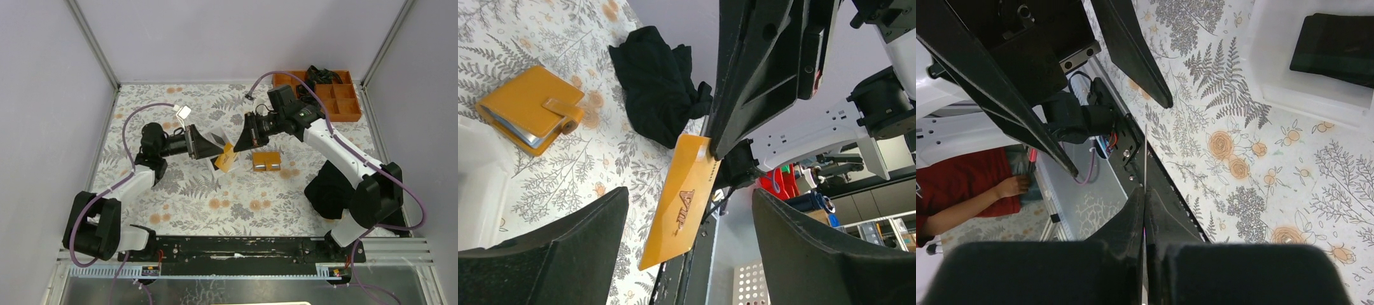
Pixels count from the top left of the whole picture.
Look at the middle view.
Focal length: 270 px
(1) Give the straight-line distance between the orange card at pixel 682,202 and the tool tip.
Solution: 0.9 in
